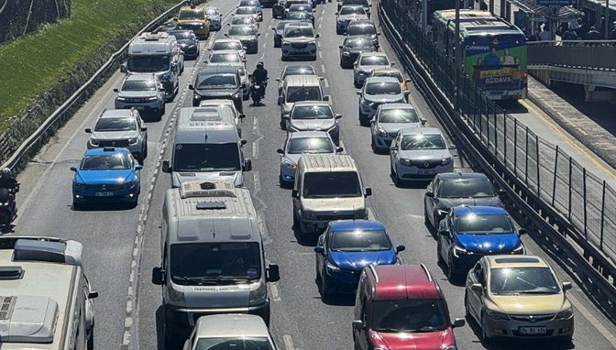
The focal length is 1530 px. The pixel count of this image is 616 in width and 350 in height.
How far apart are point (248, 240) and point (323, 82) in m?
40.2

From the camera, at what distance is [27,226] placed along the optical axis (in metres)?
38.2

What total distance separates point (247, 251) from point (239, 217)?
2.66ft

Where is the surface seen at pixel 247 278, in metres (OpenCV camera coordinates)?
(-1.10, 1.86, 27.46)

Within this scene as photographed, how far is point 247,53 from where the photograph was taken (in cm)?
7880

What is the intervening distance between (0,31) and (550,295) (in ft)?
144

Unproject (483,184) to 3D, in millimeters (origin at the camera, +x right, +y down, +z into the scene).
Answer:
(4357, 239, 37872)

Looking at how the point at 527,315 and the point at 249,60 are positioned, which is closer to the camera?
the point at 527,315

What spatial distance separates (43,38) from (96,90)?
35.8 ft

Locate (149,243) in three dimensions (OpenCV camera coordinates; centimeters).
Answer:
(-381, 164, 3671)

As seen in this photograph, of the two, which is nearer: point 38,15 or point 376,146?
point 376,146

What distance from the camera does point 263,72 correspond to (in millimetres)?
60785

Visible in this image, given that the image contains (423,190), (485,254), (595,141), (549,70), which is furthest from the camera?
(549,70)

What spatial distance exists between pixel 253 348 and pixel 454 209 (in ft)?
39.8

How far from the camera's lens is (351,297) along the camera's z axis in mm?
31528

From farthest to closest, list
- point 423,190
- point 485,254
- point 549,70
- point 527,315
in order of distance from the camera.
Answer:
point 549,70, point 423,190, point 485,254, point 527,315

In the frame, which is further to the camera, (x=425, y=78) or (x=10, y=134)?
(x=425, y=78)

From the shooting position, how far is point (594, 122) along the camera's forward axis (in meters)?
59.4

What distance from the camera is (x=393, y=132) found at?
49073mm

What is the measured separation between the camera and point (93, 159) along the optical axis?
41.5m

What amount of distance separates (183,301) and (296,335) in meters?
2.98

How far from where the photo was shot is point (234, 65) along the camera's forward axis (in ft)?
207

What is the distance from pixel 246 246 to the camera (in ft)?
90.8
